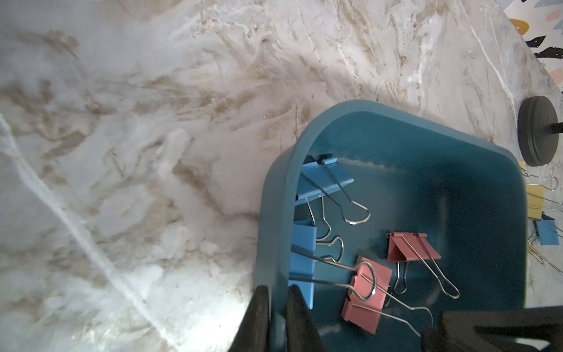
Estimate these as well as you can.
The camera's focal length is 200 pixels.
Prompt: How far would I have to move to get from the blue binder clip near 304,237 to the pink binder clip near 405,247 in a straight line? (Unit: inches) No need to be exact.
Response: 5

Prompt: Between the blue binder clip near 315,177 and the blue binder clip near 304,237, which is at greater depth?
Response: blue binder clip near 315,177

